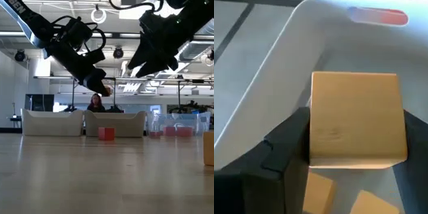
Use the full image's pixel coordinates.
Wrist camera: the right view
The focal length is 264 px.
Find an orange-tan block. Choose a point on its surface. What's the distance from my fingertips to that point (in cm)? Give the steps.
Where the fingertips would meet: pixel (350, 120), depth ≈ 11.0 cm
Orange-tan block: pixel (357, 117), depth ≈ 8.9 cm
Ahead = object depth - fingertip depth = 8.9 - 11.0 = -2.1 cm
Right of the fingertips ≈ 0.0 cm
Down from the fingertips ≈ -0.5 cm
Distance = sqrt(ahead^2 + right^2 + down^2) = sqrt((-2.1)^2 + 0.0^2 + (-0.5)^2) = 2.2 cm
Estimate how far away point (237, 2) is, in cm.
213.1
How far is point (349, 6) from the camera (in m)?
0.245
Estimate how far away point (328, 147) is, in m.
0.084
